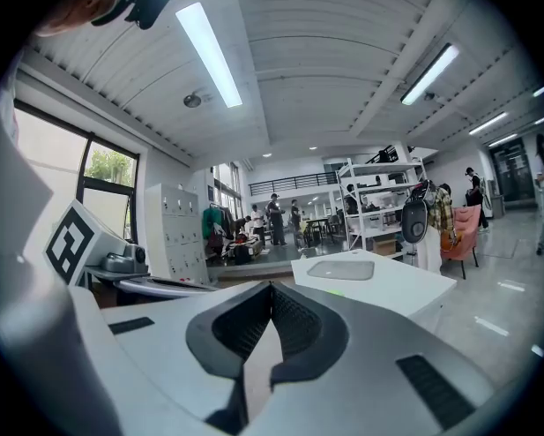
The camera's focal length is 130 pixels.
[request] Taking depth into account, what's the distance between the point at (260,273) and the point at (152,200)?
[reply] Estimated: 217.2 cm.
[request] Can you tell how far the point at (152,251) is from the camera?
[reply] That's 150.2 cm.
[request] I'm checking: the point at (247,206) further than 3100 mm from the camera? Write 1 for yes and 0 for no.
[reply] 1
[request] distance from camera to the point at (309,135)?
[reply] I'd estimate 251.8 cm.
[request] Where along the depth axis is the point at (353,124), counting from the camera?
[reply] It's 214.4 cm away.
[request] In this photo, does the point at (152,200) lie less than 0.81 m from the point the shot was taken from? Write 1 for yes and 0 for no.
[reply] 0
